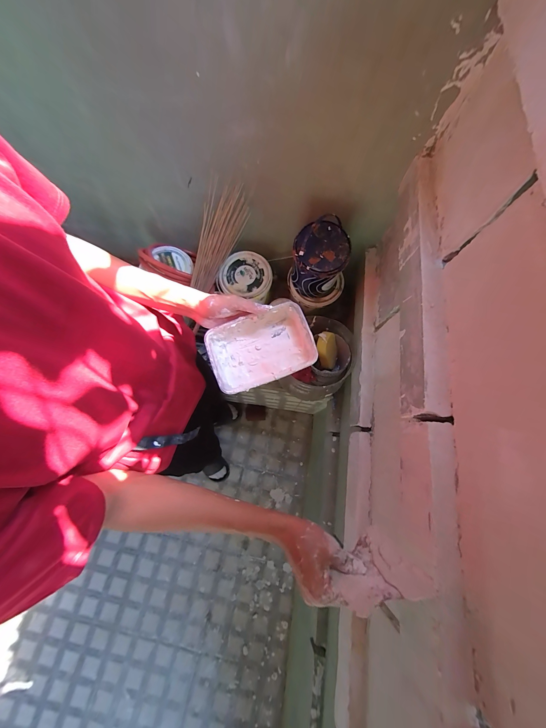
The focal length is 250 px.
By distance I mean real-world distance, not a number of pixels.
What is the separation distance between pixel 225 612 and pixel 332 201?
1.67 m

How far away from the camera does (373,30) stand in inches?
14.83

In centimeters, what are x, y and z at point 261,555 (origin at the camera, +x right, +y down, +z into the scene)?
(-5.7, 92.8, 120.8)

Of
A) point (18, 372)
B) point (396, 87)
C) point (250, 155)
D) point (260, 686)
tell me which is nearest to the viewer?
point (18, 372)

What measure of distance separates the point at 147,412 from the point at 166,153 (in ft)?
2.15

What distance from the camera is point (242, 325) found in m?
0.42

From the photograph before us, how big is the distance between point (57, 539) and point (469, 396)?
0.54 meters

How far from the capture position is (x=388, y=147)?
0.54 meters

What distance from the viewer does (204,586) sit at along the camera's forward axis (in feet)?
3.81

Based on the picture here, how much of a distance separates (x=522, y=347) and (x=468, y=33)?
0.48 meters

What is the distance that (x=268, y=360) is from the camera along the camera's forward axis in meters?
0.44

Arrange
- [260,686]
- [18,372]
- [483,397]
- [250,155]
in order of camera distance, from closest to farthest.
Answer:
1. [18,372]
2. [483,397]
3. [250,155]
4. [260,686]

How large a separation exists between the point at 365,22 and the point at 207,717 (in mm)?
2077

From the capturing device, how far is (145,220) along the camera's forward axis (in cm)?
83.2

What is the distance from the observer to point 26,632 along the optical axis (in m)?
1.09

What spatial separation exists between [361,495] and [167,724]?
52.97 inches

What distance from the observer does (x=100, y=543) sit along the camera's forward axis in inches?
46.20

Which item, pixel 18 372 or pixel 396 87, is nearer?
pixel 18 372

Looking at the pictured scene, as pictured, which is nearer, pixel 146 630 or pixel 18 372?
pixel 18 372

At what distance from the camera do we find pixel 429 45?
0.39 metres

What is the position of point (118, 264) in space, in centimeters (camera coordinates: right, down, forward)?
(-24.2, -15.6, 39.0)

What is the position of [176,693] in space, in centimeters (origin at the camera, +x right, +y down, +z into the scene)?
(-40.1, 137.2, 104.1)

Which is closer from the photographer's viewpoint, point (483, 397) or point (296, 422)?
point (483, 397)
